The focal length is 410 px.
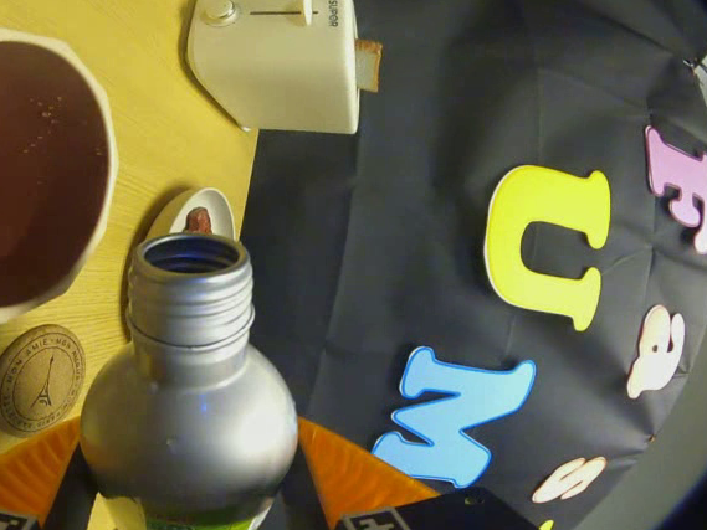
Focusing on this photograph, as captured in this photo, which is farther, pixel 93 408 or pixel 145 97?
pixel 145 97

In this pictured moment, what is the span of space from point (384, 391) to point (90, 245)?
67.8 centimetres

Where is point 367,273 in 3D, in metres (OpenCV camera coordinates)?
(0.024, 0.017, 0.692)

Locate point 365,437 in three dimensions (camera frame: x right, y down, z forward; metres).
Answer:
(0.049, 0.365, 0.713)

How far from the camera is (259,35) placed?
1.026 ft

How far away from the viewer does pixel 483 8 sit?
0.680 m

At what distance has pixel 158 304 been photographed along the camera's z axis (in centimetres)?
7.4

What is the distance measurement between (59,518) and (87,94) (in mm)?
137

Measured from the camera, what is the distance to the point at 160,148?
331 mm

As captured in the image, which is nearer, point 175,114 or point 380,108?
point 175,114

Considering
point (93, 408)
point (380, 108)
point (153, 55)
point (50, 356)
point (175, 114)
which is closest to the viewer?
point (93, 408)

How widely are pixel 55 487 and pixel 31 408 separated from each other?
0.587 feet

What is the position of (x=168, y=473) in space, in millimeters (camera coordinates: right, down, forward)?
(-40, 60, 80)

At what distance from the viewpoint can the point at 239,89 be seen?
0.372 m

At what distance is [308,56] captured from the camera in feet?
1.065

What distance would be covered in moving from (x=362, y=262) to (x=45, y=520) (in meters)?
0.644

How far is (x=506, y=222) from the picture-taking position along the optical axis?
69.9 cm

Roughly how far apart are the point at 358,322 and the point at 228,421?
24.12 inches

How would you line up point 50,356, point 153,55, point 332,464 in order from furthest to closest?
point 153,55 → point 50,356 → point 332,464

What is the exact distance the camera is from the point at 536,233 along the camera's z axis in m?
0.704

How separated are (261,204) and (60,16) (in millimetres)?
510

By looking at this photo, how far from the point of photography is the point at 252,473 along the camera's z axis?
9.1cm

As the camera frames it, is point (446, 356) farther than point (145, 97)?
Yes
